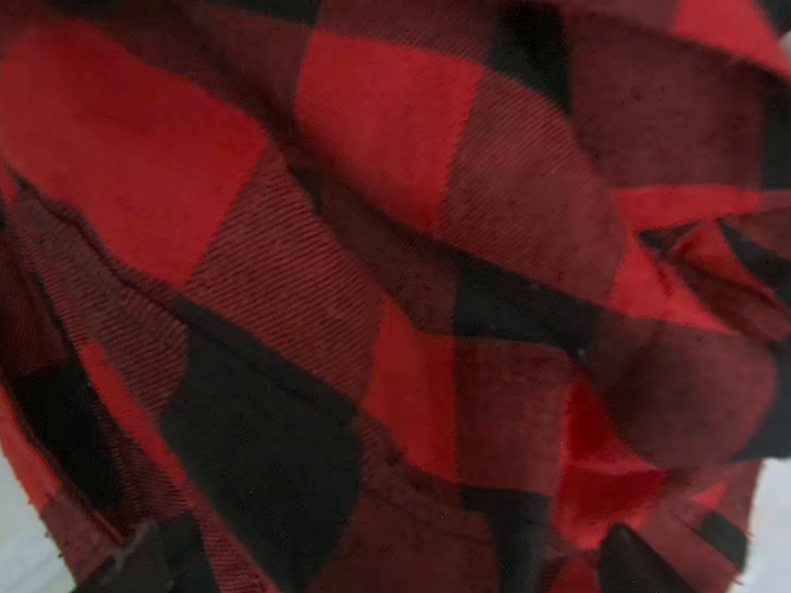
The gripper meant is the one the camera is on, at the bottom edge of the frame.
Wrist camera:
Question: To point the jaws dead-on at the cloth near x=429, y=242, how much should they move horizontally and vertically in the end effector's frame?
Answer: Move 0.4 inches right and 1.7 inches up.

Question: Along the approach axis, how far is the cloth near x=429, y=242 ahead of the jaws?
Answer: 1.7 inches in the pointing direction.

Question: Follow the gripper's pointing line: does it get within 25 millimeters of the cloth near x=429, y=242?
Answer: No.

